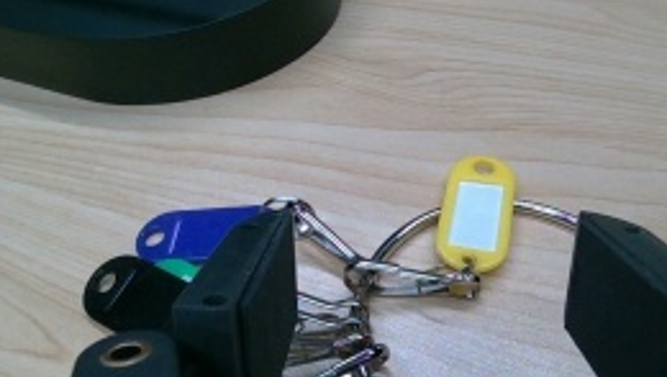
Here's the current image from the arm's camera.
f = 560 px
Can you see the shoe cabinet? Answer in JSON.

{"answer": false}

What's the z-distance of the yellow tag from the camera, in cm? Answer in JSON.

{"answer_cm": 16.6}

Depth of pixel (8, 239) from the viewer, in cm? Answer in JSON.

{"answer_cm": 19.2}

